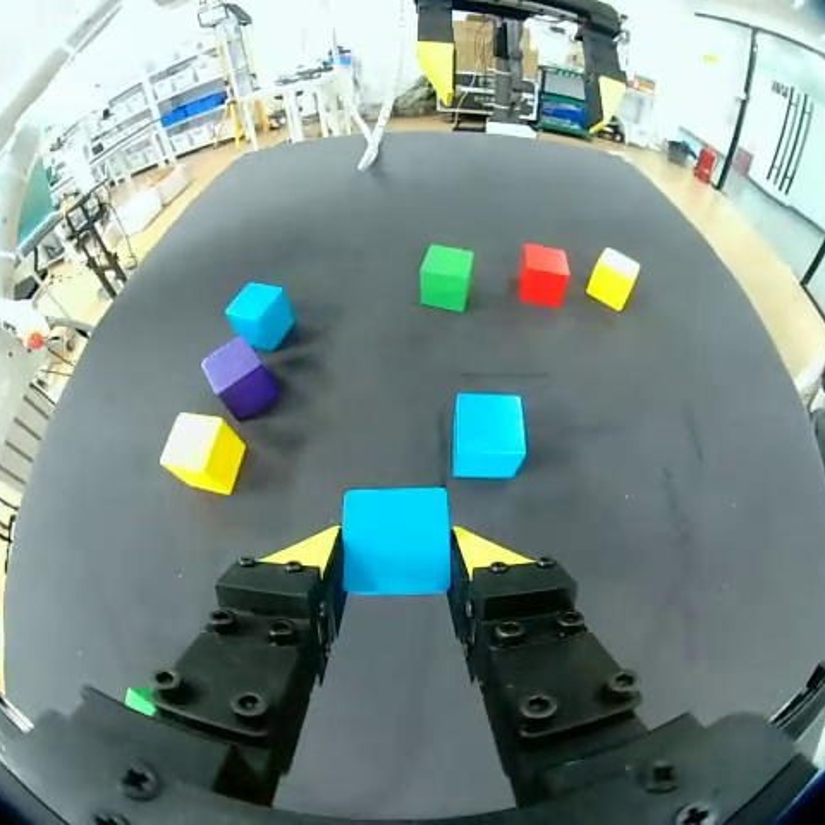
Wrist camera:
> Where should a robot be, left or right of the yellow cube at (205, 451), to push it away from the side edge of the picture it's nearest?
left
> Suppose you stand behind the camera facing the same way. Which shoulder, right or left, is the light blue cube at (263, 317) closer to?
left
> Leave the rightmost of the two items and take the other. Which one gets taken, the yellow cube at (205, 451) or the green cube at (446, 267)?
the yellow cube
